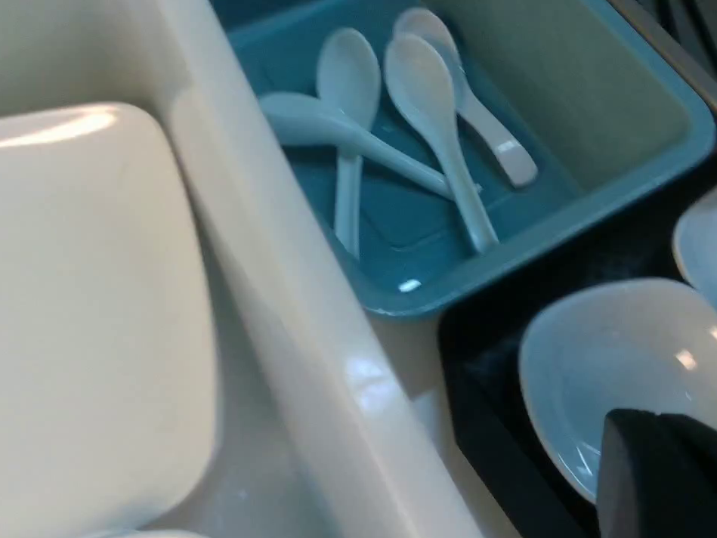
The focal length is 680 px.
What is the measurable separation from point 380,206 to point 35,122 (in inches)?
7.65

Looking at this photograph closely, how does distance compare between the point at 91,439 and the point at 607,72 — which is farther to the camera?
the point at 607,72

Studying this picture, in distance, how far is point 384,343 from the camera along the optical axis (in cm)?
37.3

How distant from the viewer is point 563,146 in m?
0.44

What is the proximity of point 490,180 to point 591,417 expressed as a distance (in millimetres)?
165

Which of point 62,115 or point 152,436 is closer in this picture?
point 152,436

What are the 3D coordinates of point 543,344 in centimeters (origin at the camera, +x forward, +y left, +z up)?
(35.5, -9.8, -4.0)

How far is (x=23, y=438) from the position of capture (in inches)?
12.60

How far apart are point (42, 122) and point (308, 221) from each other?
0.20 meters

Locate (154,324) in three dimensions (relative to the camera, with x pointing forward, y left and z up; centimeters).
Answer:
(34.1, 10.0, -2.7)

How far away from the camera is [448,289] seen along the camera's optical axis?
0.30m

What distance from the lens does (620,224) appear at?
0.41 m

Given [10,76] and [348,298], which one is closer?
[348,298]

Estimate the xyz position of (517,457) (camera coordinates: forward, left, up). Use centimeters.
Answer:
(32.9, -7.8, -9.2)

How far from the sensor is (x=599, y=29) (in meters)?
0.38

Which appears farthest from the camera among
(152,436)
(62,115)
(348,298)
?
(62,115)

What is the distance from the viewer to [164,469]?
11.83 inches

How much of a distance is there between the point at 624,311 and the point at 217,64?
0.25 metres

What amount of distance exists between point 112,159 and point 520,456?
0.26 m

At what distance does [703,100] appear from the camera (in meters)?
0.36

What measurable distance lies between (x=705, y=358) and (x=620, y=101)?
6.01 inches

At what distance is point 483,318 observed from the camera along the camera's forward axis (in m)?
0.38

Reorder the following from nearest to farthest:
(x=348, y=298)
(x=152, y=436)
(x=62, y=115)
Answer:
(x=348, y=298) < (x=152, y=436) < (x=62, y=115)
